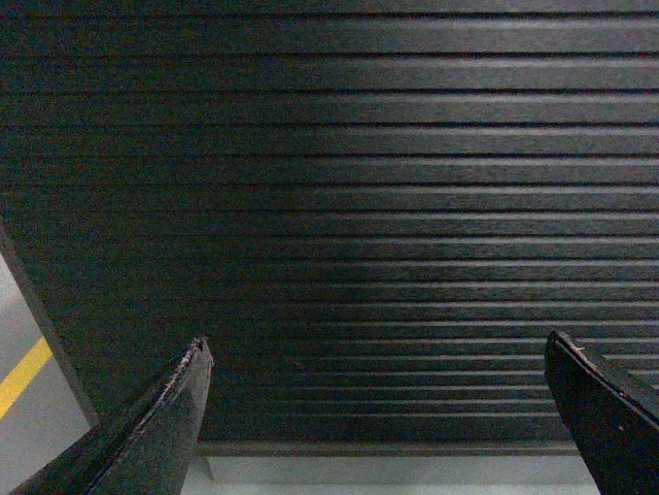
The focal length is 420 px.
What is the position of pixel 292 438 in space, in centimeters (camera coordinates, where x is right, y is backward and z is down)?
(-5.4, -48.3, 21.4)

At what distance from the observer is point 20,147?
0.300m

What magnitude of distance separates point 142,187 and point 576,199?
33.6 cm

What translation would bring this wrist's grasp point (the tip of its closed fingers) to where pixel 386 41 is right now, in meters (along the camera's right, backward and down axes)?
(0.022, -0.166, -0.161)

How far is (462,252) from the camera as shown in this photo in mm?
345

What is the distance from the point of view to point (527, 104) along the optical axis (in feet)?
0.941

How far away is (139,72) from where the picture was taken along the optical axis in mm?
276

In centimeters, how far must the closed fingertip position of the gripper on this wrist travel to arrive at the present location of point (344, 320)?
28.5

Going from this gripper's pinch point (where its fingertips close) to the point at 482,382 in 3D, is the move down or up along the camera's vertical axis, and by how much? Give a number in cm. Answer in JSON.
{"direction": "down", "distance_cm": 10.7}

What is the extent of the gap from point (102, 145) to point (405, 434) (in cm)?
41.7

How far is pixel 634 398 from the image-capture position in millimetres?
77

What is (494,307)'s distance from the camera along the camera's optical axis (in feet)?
1.223

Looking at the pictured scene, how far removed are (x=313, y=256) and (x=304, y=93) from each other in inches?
5.05

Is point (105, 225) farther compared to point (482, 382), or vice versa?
point (482, 382)

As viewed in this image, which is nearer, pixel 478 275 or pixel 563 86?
pixel 563 86

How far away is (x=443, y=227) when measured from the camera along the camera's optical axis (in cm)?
33.4

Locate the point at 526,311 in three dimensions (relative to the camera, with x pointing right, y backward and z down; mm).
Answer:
(171, -376, 51)

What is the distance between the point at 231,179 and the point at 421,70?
156mm

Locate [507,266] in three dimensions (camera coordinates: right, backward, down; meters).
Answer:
(0.143, -0.353, 0.009)

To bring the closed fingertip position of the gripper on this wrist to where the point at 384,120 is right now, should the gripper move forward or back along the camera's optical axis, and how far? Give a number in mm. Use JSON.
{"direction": "forward", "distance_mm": 191}

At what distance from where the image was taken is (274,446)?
49.0cm

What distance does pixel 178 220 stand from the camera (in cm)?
33.2

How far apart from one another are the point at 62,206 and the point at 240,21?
7.92 inches

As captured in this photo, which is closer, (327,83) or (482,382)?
(327,83)

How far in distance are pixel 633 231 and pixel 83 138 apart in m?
0.431
